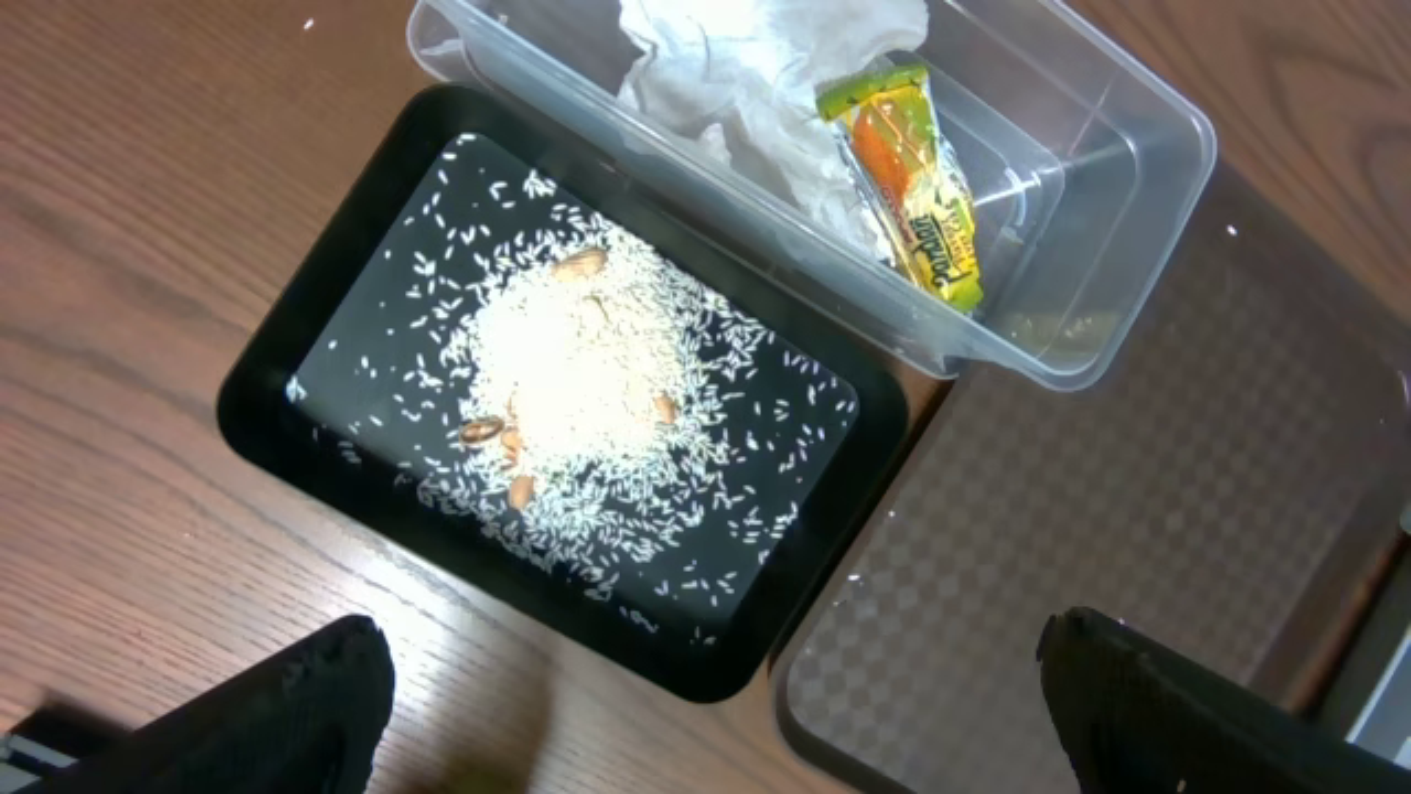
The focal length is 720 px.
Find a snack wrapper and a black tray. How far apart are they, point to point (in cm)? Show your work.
Snack wrapper: pixel (878, 111), depth ≈ 32.9 cm
Black tray: pixel (296, 437), depth ≈ 33.5 cm
Offset in the image plane ≈ 31.1 cm
Depth offset = 33.5 - 32.9 = 0.6 cm
Straight-line distance = √(offset in the image plane² + depth offset²) = √(31.1² + 0.6²) = 31.1 cm
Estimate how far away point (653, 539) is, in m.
0.369
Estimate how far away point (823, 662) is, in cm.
39.3
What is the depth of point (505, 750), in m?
0.369
